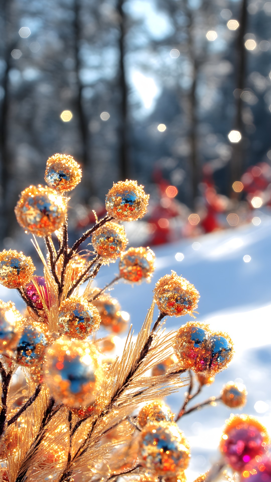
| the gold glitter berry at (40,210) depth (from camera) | 182 mm |
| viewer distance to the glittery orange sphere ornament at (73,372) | 164 mm |
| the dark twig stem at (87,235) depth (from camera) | 219 mm |
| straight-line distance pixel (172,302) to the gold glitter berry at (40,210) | 74 mm |
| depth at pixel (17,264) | 228 mm |
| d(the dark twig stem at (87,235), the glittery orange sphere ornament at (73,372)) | 72 mm |
